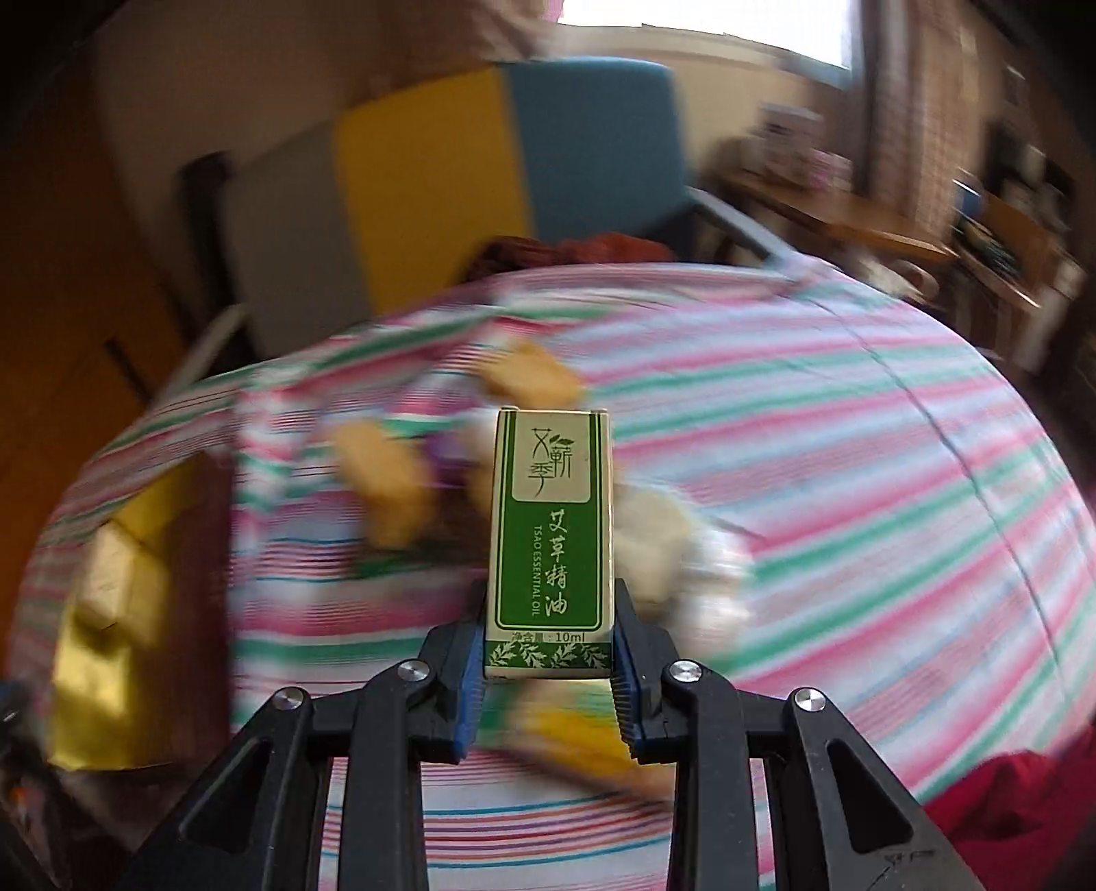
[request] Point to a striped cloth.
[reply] (x=857, y=494)
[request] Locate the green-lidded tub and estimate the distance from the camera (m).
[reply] I can't see the green-lidded tub here.
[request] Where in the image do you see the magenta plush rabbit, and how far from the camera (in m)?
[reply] I'd need a view that shows the magenta plush rabbit, and this one doesn't.
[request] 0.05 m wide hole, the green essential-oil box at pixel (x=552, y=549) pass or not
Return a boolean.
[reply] true
